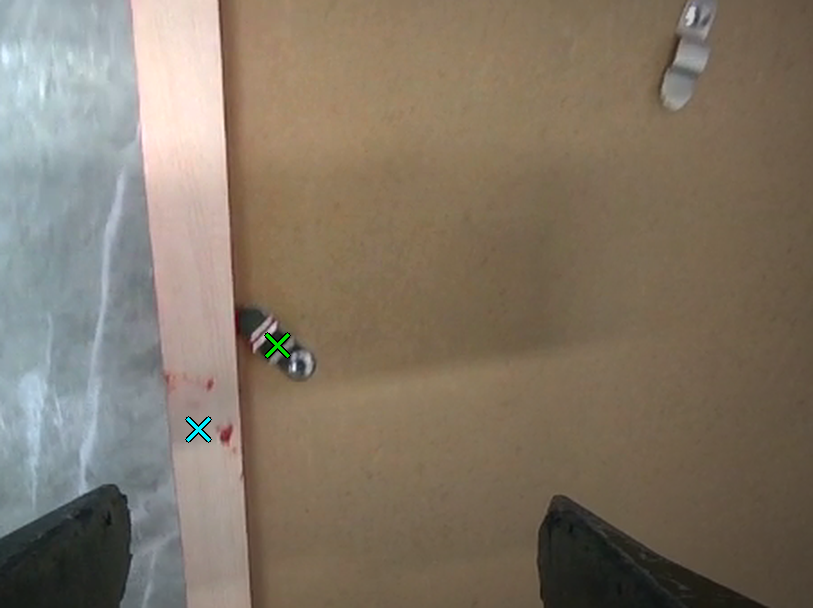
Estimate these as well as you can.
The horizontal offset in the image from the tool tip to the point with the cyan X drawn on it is 3.1 cm to the left.
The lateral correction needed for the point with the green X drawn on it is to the left.
